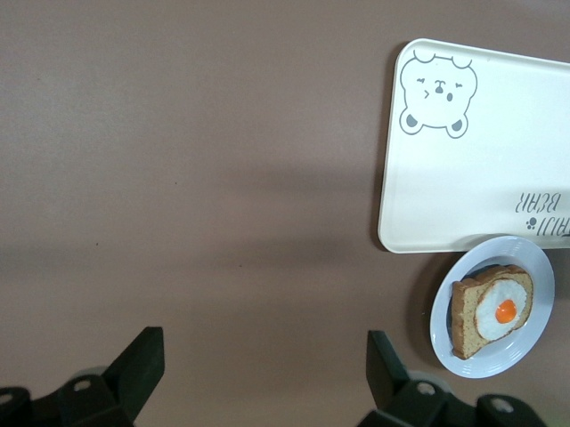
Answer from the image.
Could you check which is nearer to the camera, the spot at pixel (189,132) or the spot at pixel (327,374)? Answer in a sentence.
I'd say the spot at pixel (189,132).
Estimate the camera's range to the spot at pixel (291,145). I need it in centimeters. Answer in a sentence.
The spot at pixel (291,145) sits about 40.5 cm away.
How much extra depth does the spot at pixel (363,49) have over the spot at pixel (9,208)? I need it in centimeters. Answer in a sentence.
It's 6.5 cm farther away.
